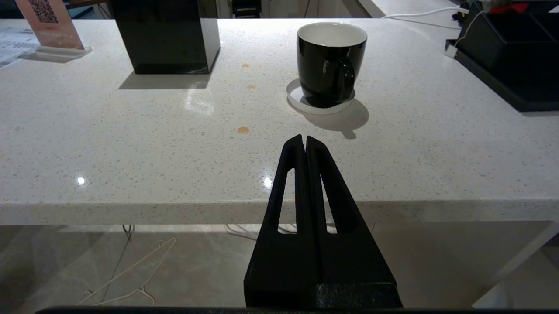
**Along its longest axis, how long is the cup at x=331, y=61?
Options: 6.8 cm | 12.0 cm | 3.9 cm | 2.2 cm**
12.0 cm

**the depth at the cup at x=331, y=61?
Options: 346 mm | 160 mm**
346 mm

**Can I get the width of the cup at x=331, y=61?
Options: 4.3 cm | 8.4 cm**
8.4 cm

